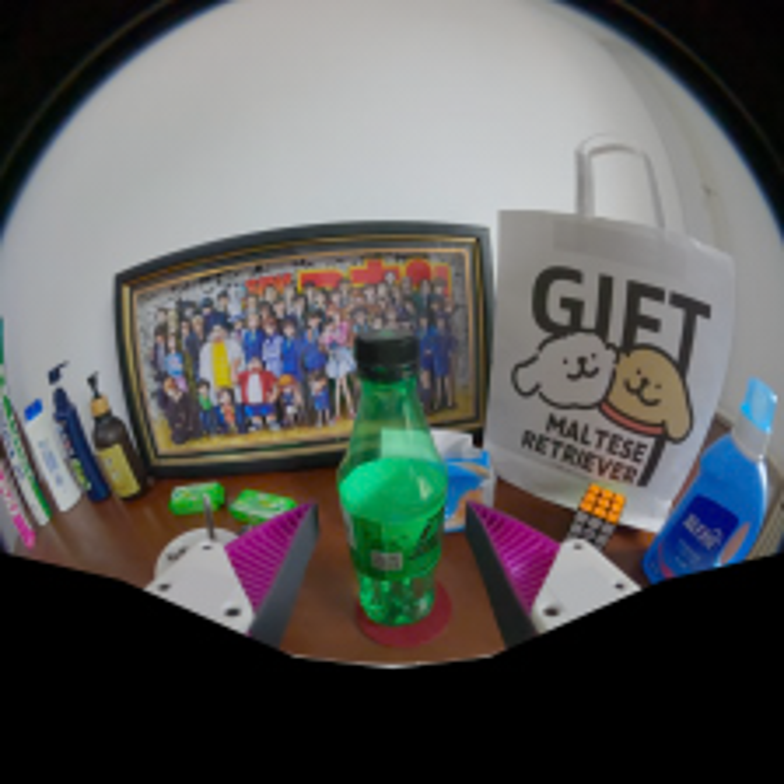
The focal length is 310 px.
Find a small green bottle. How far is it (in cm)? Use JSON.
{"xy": [393, 474], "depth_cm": 14.5}
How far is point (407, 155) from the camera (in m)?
0.407
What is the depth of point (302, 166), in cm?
37.9
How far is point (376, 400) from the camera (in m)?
0.143
